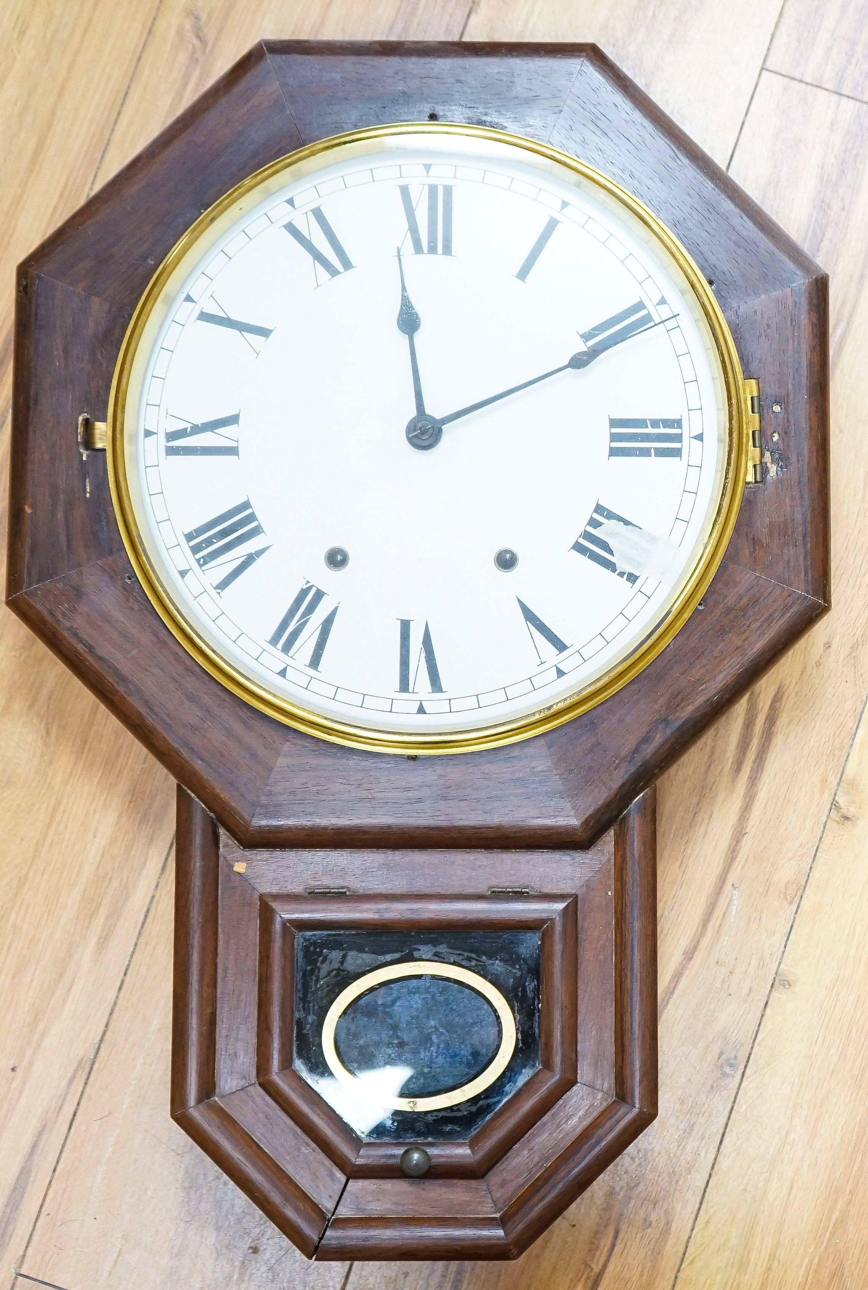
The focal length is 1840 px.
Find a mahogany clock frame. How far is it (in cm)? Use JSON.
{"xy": [377, 791], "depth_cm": 95.0}
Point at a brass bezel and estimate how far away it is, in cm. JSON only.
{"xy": [551, 710], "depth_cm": 95.1}
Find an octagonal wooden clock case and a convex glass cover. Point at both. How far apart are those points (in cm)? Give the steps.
Octagonal wooden clock case: pixel (414, 592), depth ≈ 95.9 cm
Convex glass cover: pixel (428, 439), depth ≈ 96.1 cm
Gap in the image plane ≈ 8.1 cm
Depth gap = 96.1 − 95.9 = 0.2 cm
Total distance = √(gap in the image plane² + depth gap²) = √(8.1² + 0.2²) = 8.1 cm
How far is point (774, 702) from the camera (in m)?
1.09
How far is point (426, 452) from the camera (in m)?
0.97
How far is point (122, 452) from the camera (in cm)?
95.4
